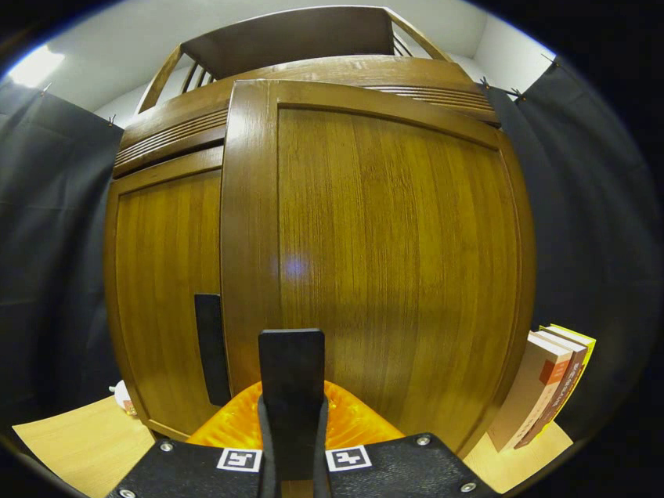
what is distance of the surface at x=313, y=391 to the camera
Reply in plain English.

About 10.2 centimeters.

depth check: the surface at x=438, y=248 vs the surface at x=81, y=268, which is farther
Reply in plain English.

The surface at x=81, y=268 is further away.

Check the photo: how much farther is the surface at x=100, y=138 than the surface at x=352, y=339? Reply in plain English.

33.8 centimeters, approximately.

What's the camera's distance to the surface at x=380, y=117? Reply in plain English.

Close to 16.9 centimeters.

